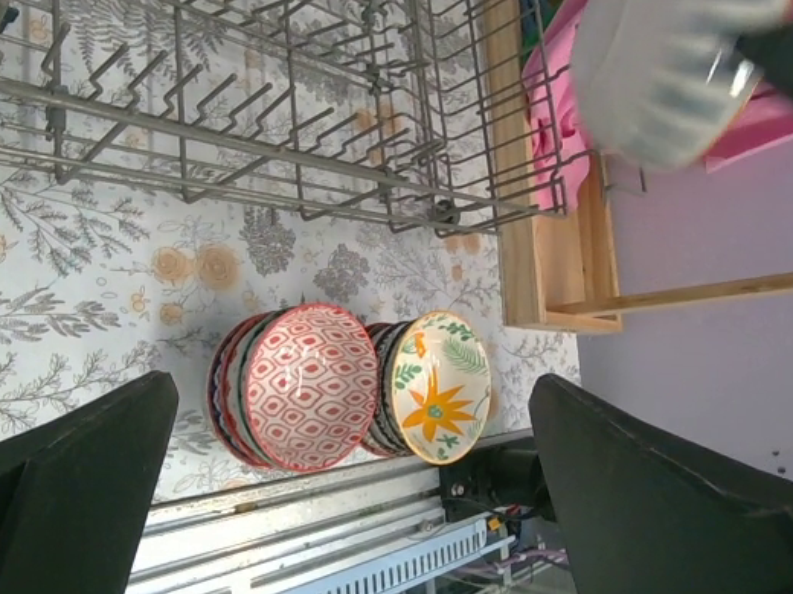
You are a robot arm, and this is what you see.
1. The orange-green floral bowl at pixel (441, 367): left or right of the hand?
Right
2. what's the forward distance to the orange-green floral bowl from the fingertips along the gripper's axis
21.9 cm
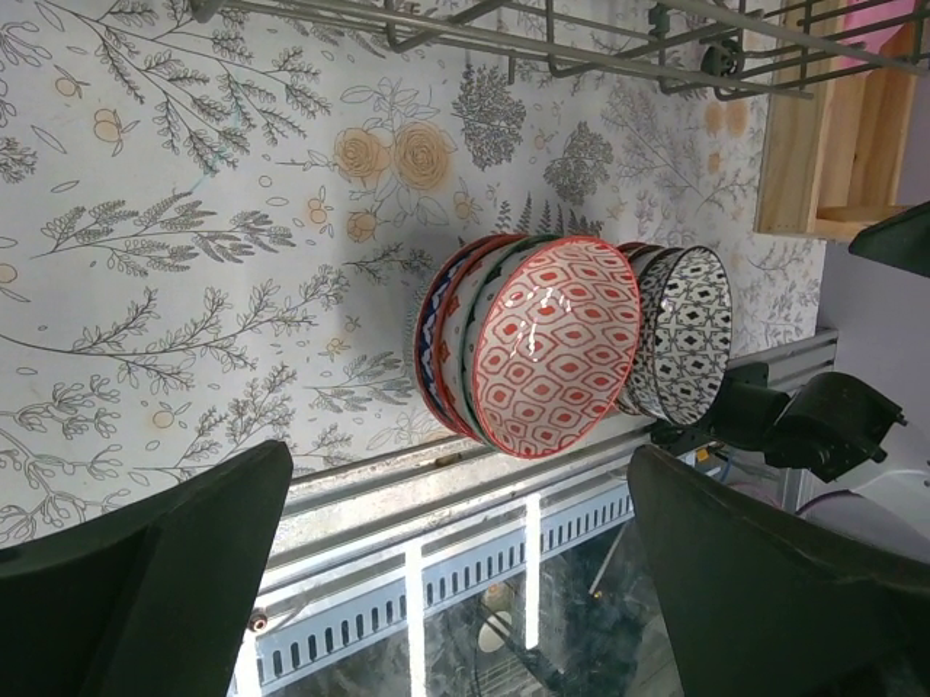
3. The floral bowl at pixel (557, 333): left or right of the hand?
Right
4. what's the forward distance to the floral bowl at pixel (557, 333) from the fingertips along the gripper's axis
14.7 cm
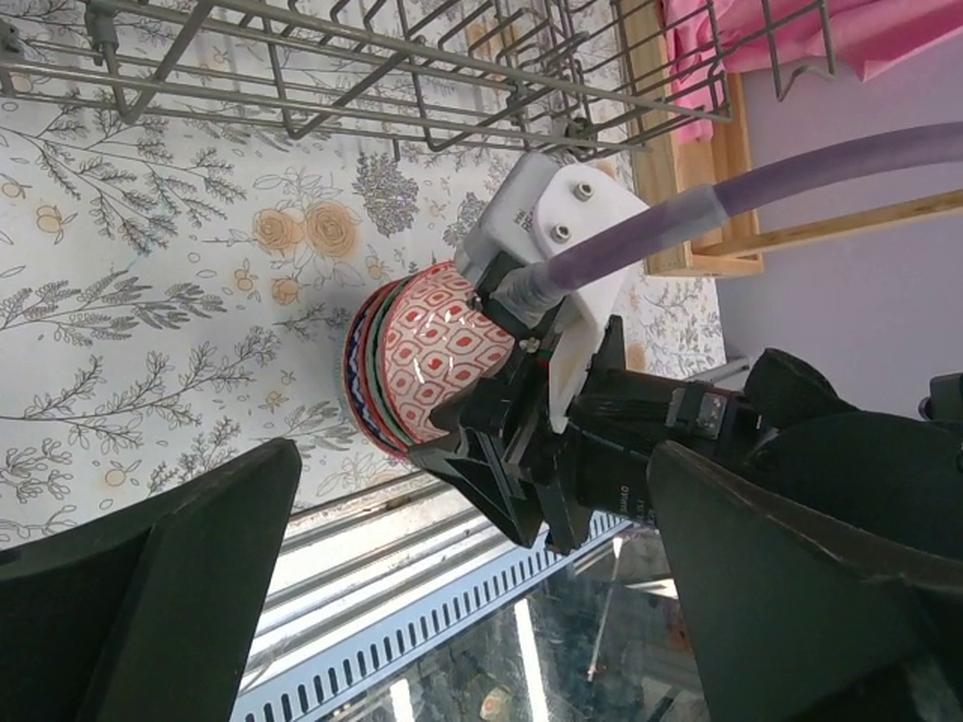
5. The bowl at pixel (440, 345): left or right of the hand?
Left
6. what's the forward distance to the bowl at pixel (440, 345) from the fingertips along the gripper's axis
18.0 cm
